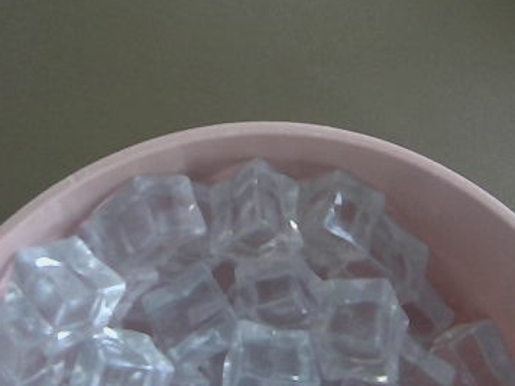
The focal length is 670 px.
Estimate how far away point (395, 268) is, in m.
0.210
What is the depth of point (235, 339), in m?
0.207
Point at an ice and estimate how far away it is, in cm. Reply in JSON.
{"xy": [269, 372], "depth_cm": 20.5}
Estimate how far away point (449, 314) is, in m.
0.220
